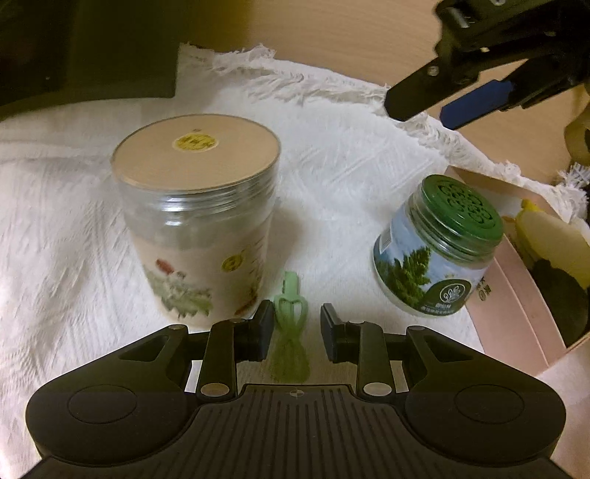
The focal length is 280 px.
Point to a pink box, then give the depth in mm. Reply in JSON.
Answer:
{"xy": [516, 283], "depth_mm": 162}

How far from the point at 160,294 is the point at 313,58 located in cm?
31.1

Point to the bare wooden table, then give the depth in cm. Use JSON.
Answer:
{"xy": [332, 33], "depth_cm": 25.6}

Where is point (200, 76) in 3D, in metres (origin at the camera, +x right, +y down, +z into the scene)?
(-0.098, -0.173, 0.234)

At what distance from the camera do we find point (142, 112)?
23.4 cm

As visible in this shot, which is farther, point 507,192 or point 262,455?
point 507,192

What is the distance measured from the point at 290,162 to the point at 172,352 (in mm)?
214

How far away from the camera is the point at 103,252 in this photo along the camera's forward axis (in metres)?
0.15

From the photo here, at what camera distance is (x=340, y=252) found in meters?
0.21

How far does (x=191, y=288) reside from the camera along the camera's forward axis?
0.12m

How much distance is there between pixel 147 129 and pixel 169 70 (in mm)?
139

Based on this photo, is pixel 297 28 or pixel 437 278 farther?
pixel 297 28

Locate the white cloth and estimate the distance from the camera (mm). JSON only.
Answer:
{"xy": [350, 155], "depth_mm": 260}

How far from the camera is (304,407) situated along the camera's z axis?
5.4cm

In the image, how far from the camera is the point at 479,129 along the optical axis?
290 mm

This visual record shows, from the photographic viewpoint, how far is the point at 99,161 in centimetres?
19.0

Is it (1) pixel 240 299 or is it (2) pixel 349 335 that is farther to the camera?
(1) pixel 240 299

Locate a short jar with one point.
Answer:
(438,251)

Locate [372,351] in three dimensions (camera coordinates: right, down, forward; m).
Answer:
(0.024, 0.033, 0.078)

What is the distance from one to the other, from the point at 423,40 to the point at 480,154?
16.1 centimetres

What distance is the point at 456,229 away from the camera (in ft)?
0.47
